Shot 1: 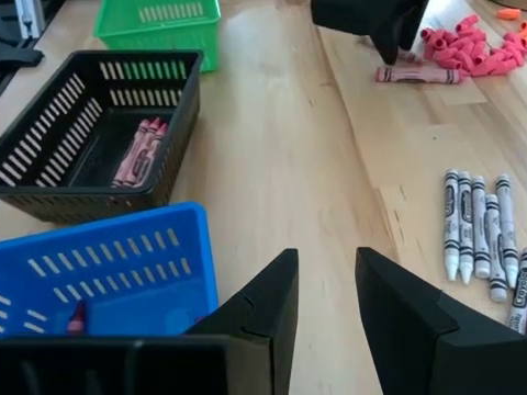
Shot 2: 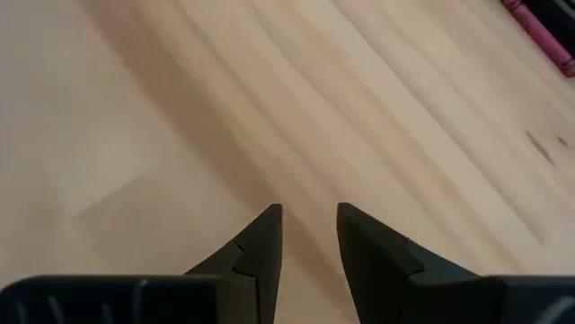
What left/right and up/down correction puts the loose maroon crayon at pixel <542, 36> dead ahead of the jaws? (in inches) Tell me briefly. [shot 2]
7.4 inches to the right and 2.7 inches up, roughly.
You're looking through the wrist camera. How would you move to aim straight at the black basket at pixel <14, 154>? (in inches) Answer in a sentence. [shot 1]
7.7 inches to the left and 0.1 inches up should do it.
